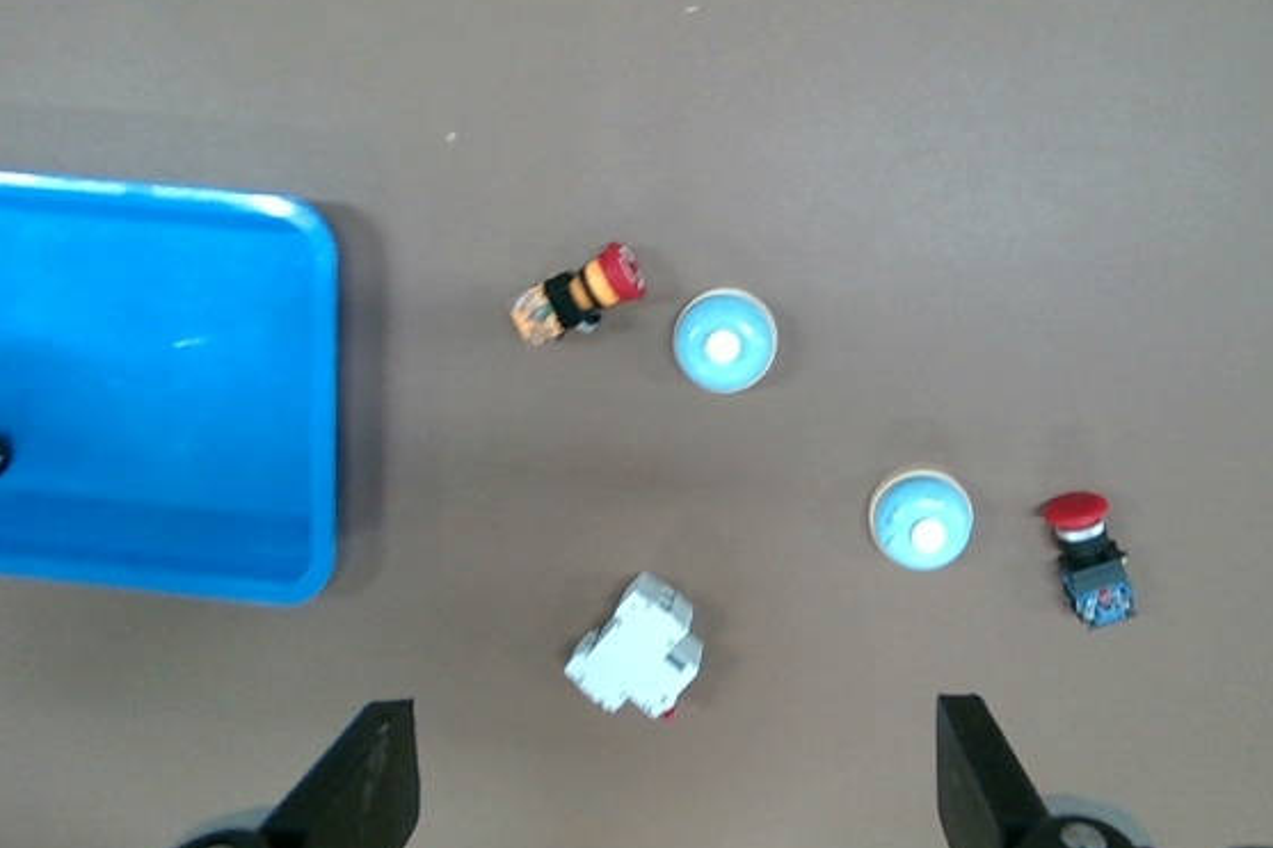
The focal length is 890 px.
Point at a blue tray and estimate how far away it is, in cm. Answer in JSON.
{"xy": [167, 314], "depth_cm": 57.7}
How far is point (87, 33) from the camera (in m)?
0.55
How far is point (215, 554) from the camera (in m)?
0.59
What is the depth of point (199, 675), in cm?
62.3
